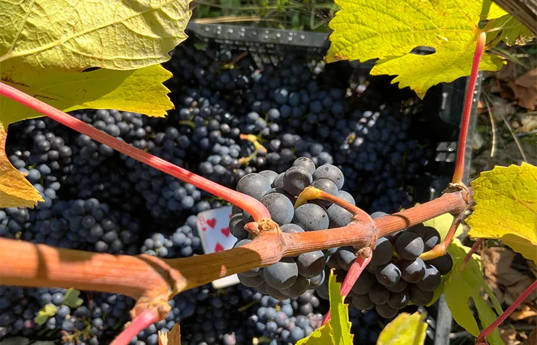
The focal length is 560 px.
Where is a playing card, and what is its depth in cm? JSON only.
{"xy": [217, 237], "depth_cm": 61.7}
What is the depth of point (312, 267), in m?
0.35
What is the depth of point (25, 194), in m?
0.35
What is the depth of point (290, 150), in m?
0.63
